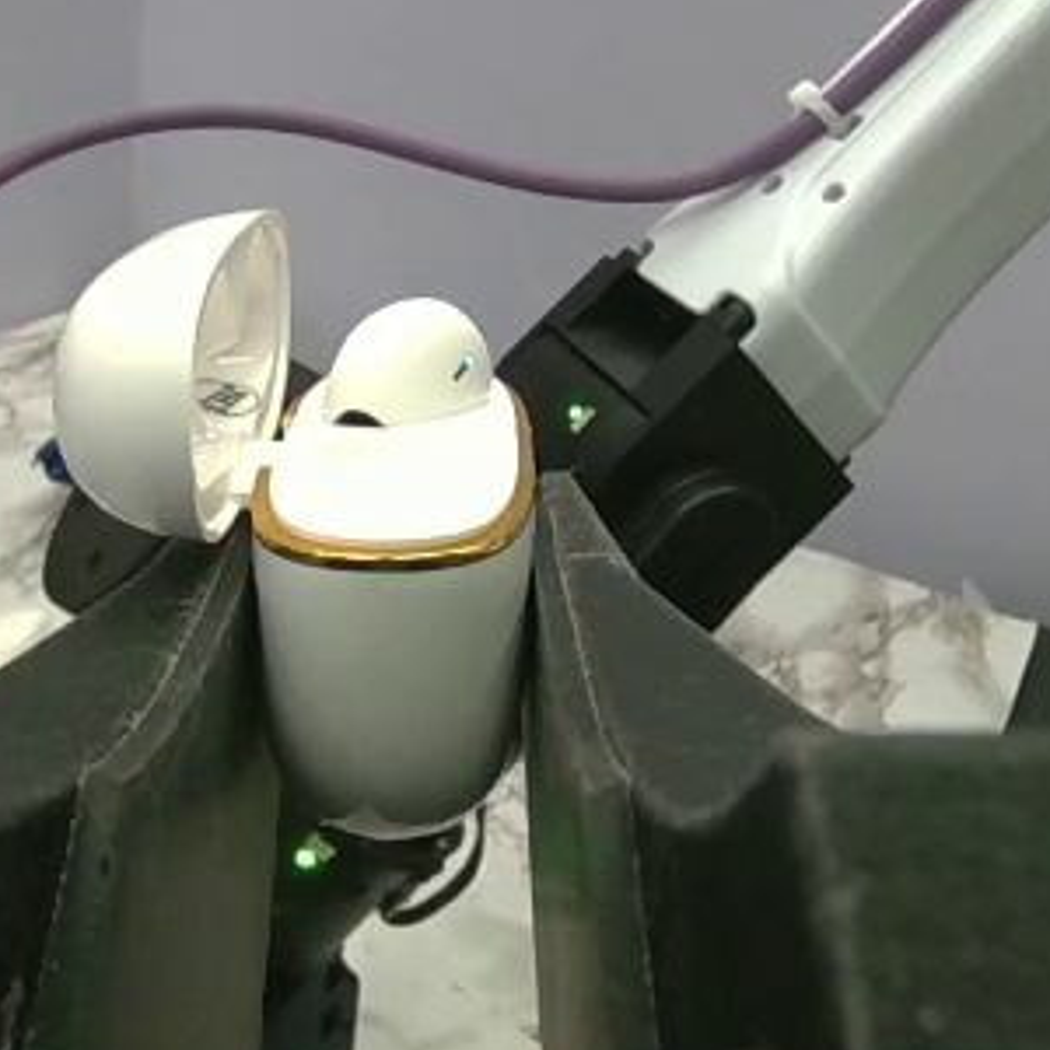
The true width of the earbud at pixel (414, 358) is 0.016m.
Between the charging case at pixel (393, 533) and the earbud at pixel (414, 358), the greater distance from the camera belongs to the earbud.
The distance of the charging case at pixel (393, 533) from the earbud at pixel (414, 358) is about 0.028m.
